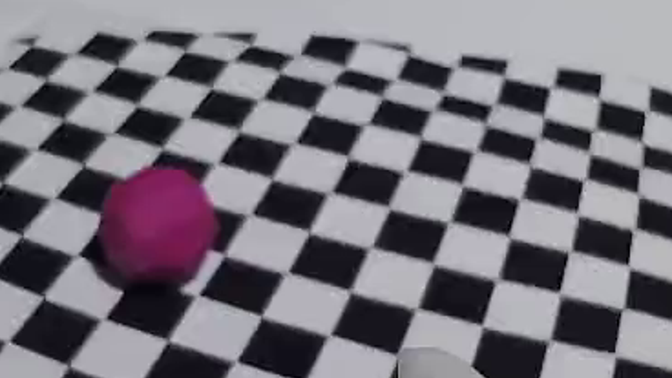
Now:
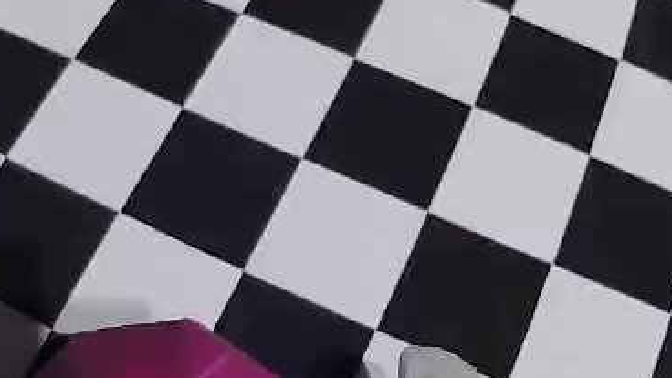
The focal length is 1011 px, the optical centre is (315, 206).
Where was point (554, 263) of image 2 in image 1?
[328, 196]
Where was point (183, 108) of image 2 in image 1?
[162, 151]
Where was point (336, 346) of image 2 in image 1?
[230, 222]
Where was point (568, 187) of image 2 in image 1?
[336, 171]
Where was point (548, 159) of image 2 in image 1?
[326, 163]
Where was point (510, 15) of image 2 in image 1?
[311, 116]
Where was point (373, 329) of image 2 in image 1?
[246, 217]
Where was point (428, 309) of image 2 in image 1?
[270, 210]
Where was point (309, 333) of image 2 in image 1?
[218, 219]
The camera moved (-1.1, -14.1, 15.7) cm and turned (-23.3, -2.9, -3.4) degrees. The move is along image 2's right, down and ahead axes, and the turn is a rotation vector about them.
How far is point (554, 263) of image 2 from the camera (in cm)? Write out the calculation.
Match in image 1: (328, 196)
Lens distortion: too large to triangulate
Depth by eye ≈ 14.5 cm
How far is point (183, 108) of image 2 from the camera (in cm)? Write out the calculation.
Match in image 1: (162, 151)
Lens distortion: small
Without the rotation = (162, 151) rotated by (23.3, 2.9, 3.4) degrees = (217, -303)
Disparity in y = -303 − 108 = -411 px
Pixels from centre = -303 − 206 = -509 px
Depth = (focal length × move down − pixels from centre × move ahead) ÷ disparity = (1011 × (-14.1) − (-509) × 15.7) ÷ (-411) = (-14255.1 − (-7991.3)) ÷ (-411) = -6263.8 ÷ (-411) = 15.2 cm
